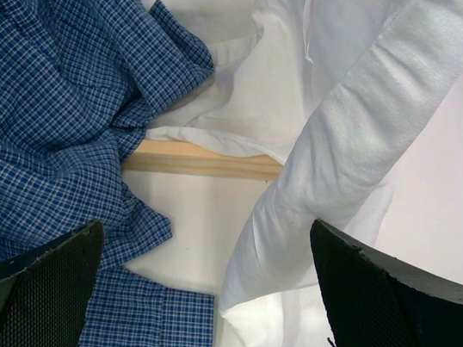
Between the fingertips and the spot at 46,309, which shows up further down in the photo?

The spot at 46,309

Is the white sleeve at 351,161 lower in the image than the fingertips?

No

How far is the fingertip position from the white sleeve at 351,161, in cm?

Approx. 6.6 cm

